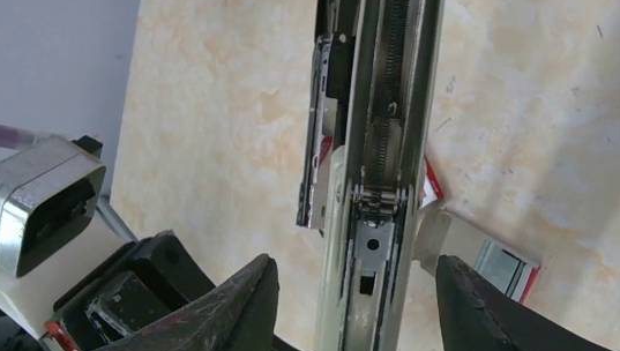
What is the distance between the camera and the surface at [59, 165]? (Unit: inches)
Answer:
Approximately 7.9 in.
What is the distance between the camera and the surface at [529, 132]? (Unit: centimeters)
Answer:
Approximately 26.5 cm.
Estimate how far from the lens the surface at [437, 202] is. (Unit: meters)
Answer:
That's 0.309 m.
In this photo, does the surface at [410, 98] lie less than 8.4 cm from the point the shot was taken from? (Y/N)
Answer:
N
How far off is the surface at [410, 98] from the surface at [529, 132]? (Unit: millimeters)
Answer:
Straight line: 158 mm.
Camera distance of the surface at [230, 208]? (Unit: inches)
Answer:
About 19.7 in.
